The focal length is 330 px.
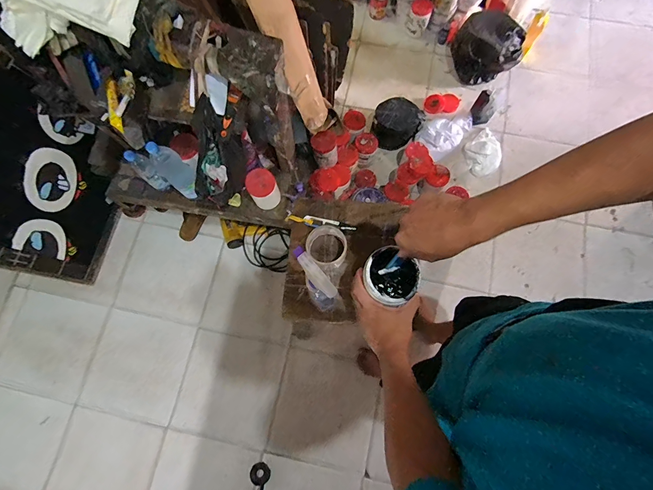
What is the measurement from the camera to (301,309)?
2.303 ft

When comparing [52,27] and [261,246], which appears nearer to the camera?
[52,27]

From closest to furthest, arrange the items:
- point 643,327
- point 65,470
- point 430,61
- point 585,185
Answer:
1. point 643,327
2. point 585,185
3. point 65,470
4. point 430,61

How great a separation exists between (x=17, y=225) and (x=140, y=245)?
40.9 cm

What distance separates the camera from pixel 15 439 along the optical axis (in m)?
1.30

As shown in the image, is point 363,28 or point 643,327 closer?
point 643,327

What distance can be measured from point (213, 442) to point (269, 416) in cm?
23.3

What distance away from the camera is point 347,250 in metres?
0.73

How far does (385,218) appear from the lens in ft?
2.41

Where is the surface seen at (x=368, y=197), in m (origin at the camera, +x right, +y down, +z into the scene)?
(0.174, -0.194, 1.345)

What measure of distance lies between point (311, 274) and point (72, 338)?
4.645 feet

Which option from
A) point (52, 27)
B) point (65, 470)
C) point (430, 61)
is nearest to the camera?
point (52, 27)

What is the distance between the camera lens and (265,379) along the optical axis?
142.1 cm

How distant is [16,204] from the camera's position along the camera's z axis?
3.988 feet

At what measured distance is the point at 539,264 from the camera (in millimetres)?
1421

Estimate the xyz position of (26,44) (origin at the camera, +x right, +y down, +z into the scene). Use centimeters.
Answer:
(-68.3, -45.7, 74.5)

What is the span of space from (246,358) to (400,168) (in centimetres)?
106.7

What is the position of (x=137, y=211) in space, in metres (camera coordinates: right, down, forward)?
(-0.917, -0.161, 1.583)

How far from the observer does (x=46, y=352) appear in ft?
4.54

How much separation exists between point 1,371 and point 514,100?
105.30 inches

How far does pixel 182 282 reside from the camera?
1485 millimetres

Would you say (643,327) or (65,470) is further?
(65,470)

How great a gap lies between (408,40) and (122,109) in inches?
62.40
